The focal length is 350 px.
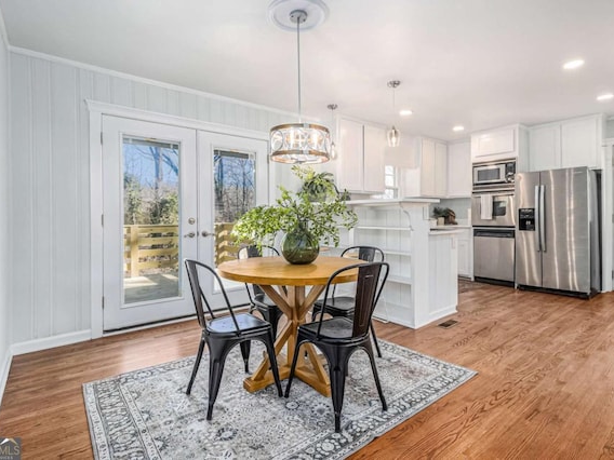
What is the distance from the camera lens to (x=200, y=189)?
386 centimetres

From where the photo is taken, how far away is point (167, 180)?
3.65 meters

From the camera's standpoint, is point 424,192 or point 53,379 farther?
point 424,192

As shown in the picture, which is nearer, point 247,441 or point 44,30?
point 247,441

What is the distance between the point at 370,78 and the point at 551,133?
11.7ft

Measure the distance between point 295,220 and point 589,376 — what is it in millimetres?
2288

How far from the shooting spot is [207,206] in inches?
154

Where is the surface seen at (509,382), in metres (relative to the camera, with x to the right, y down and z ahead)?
(1.34, 1.02, 2.37)

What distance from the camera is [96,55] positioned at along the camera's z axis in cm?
297

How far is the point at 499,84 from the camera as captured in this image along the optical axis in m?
3.81

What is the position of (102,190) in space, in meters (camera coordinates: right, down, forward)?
(-1.92, -0.37, 3.25)

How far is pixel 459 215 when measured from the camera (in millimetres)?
6871

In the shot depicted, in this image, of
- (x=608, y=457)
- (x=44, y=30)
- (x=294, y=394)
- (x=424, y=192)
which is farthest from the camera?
(x=424, y=192)

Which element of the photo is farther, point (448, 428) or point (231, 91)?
point (231, 91)

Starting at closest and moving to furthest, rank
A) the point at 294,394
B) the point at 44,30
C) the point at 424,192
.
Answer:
the point at 294,394
the point at 44,30
the point at 424,192

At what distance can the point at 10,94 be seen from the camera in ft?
9.15

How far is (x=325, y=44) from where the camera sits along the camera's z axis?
2.84 metres

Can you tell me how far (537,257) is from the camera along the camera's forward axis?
5.24m

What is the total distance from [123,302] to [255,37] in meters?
2.70

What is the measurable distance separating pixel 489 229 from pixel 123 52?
218 inches

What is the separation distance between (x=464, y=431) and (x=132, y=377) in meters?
2.09

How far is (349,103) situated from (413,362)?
3.09 m

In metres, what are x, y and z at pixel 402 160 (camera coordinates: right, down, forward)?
(1.17, -0.85, 4.34)
